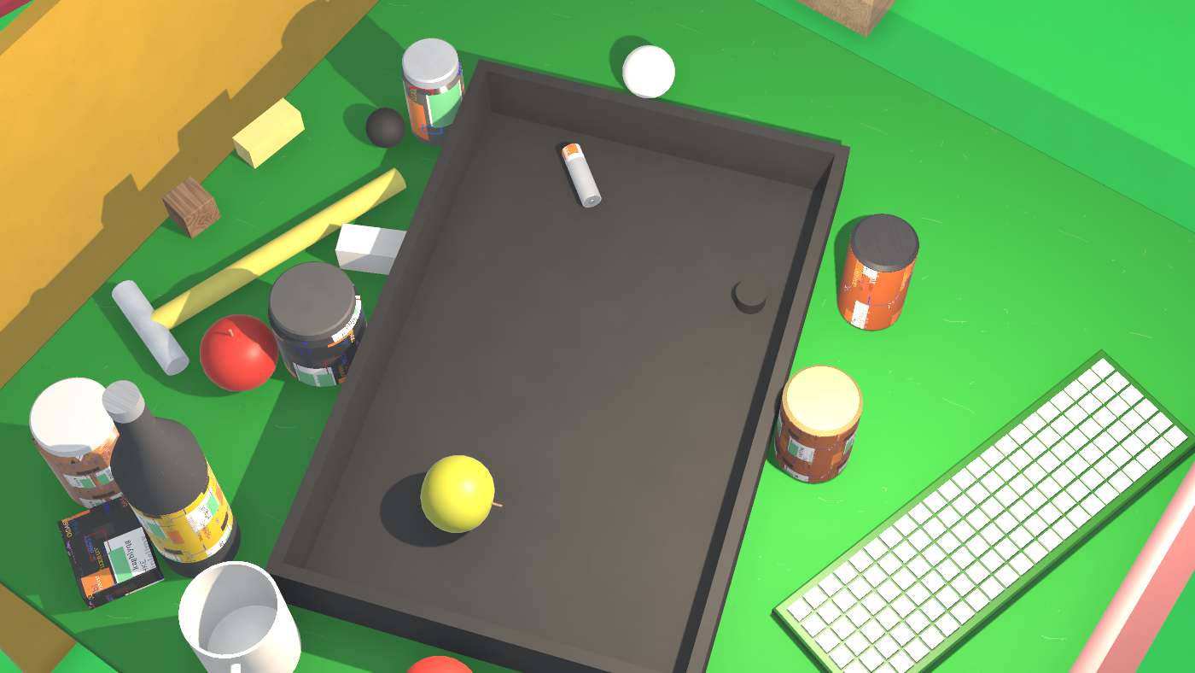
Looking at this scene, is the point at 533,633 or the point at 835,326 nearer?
the point at 533,633

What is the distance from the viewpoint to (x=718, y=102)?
1.89 meters

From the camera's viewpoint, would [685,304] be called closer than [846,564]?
No

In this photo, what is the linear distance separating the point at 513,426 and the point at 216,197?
42.2 centimetres

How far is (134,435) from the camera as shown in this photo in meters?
1.42

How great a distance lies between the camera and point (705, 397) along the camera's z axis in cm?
171.5

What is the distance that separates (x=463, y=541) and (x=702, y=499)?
0.23m

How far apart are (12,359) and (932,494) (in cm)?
98.8

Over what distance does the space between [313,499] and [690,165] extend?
549mm

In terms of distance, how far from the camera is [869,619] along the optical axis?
5.217ft

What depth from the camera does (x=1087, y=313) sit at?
1.76 m

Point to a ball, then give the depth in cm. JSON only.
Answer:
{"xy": [648, 72], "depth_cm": 185.1}

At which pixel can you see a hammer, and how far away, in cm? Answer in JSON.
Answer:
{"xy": [241, 272], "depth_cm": 176.8}

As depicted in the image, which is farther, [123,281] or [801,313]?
[123,281]

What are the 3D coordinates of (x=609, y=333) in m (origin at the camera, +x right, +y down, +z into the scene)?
(0.012, -0.003, 1.752)

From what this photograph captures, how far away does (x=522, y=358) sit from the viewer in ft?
5.71

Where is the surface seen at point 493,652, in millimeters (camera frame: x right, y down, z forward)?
(-93, 284, 1559)

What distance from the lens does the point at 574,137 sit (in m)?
1.87

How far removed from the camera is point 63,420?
157.0 cm
